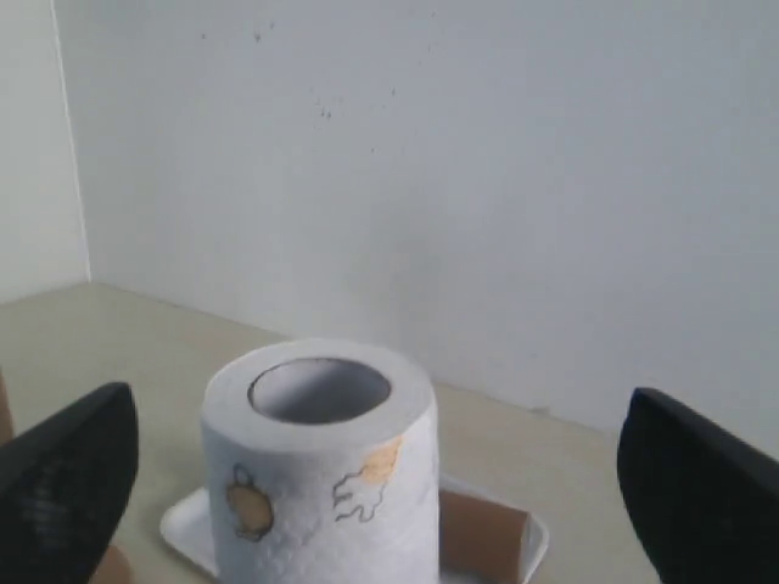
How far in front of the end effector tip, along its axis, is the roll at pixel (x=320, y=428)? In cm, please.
5.3
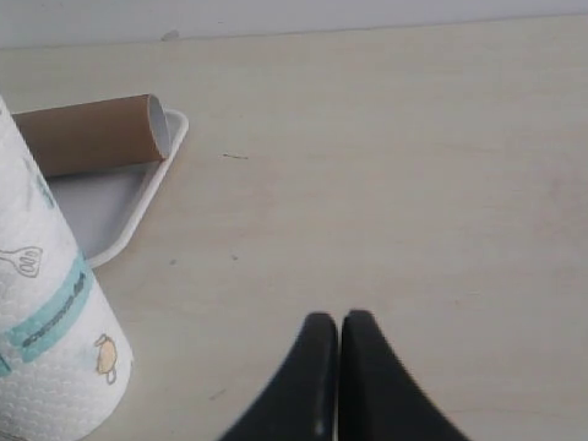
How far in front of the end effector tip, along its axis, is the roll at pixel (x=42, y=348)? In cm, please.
11.6
